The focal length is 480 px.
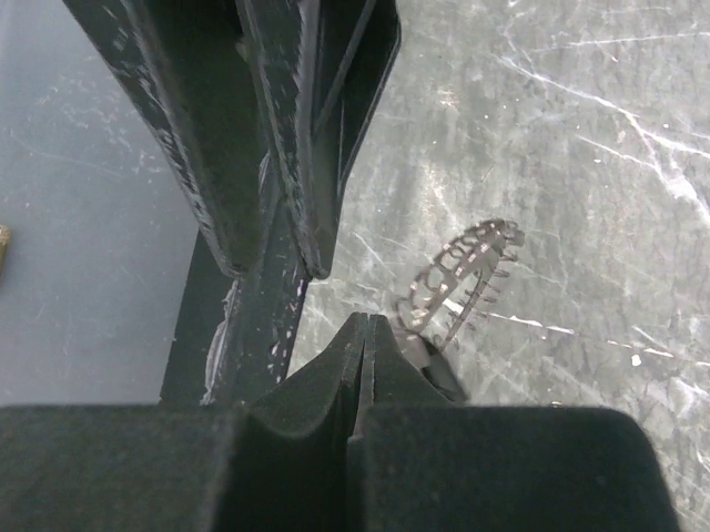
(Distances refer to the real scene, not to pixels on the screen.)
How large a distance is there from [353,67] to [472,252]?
0.812ft

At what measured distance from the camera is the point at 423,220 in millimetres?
382

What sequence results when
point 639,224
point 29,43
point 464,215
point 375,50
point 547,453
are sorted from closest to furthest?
point 547,453 < point 375,50 < point 639,224 < point 464,215 < point 29,43

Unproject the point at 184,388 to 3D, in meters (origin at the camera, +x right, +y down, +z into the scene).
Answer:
(-0.152, 0.110, 0.443)

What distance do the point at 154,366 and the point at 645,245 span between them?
425mm

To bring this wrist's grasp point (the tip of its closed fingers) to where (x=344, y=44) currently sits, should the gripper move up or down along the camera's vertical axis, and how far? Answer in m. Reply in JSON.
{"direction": "up", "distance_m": 0.072}

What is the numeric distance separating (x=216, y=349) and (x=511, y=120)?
0.315 metres

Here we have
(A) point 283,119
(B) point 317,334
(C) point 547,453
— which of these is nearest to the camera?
(C) point 547,453

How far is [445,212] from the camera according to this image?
37.5cm

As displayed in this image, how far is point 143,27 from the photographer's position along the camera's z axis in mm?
101

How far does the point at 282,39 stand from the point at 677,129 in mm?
330

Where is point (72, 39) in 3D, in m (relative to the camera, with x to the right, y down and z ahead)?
(-0.316, -0.255, 0.555)

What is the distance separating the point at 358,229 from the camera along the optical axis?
1.318 ft

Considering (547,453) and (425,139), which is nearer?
(547,453)

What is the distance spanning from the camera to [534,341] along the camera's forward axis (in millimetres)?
340

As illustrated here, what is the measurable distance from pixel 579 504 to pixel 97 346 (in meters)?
0.537

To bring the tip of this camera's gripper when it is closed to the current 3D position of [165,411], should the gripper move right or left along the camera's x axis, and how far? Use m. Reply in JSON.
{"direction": "left", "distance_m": 0.017}

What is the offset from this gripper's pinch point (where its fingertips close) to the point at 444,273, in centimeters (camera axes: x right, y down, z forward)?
(6.6, -1.2, 22.1)

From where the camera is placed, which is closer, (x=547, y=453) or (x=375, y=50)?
(x=547, y=453)

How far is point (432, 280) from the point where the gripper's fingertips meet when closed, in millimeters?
231

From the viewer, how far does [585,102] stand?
1.129 ft

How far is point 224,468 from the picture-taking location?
32mm

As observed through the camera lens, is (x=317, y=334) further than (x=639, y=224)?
Yes

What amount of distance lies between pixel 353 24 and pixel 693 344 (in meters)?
0.311

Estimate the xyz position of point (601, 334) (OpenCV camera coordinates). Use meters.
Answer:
(0.172, 0.047, 0.324)

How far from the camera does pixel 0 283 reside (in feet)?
1.816

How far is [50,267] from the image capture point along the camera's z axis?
1.727 feet
